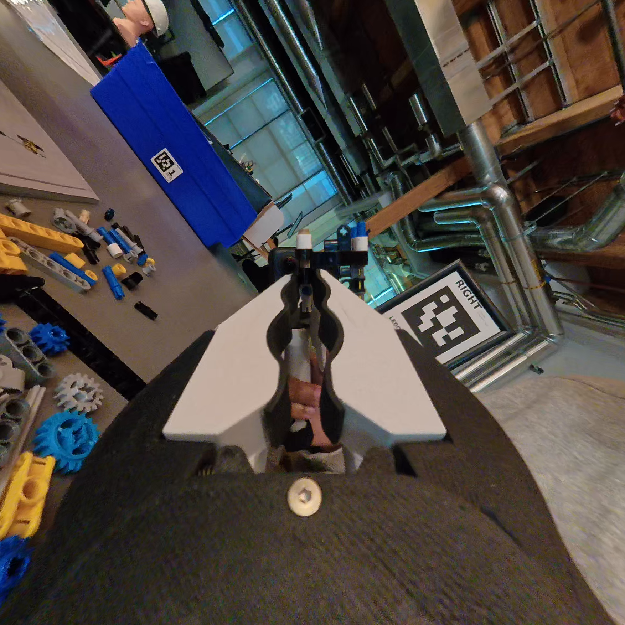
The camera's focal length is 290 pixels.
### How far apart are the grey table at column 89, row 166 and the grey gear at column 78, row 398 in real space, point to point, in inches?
9.8 inches or so.

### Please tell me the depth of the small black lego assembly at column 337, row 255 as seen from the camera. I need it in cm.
Estimated at 14.9 centimetres.

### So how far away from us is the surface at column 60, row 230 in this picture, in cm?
I'd say 17.2 centimetres.

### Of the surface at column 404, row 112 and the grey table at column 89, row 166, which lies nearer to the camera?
The grey table at column 89, row 166 is closer.

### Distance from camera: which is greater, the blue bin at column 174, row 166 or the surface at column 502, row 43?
That's the surface at column 502, row 43.

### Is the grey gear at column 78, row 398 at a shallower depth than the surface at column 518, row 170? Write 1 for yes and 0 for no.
1

